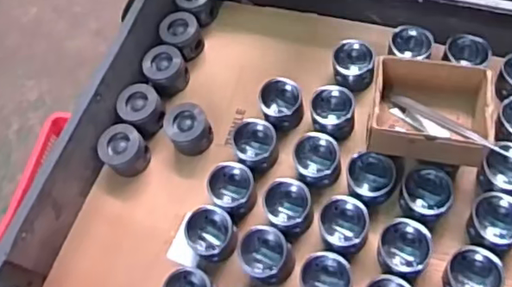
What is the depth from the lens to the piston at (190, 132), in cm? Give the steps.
Edge pixels: (187, 102), (188, 156)
Actual span across the view ≈ 11.0 cm
Apparent span = √((188 - 187)² + (156 - 102)²) = 54 px
Focal length ≈ 560 px
Distance from the camera = focal length · actual span / apparent span = 560 · 11.0 / 54 = 114.1 cm
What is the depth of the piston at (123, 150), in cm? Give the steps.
Edge pixels: (125, 123), (125, 177)
Actual span across the view ≈ 10.9 cm
Apparent span = 177 - 123 = 54 px
Distance from the camera = focal length · actual span / apparent span = 560 · 10.9 / 54 = 113.0 cm
